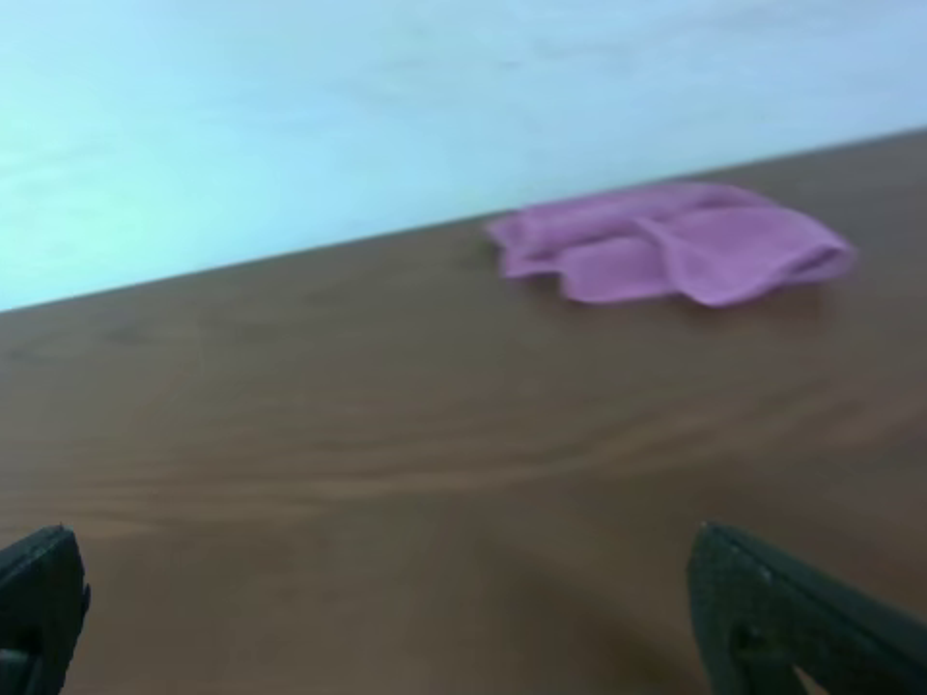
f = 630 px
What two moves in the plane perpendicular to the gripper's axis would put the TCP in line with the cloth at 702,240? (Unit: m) 0.215 m right, then 0.038 m down.
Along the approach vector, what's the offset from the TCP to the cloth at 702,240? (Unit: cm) 33.8 cm.
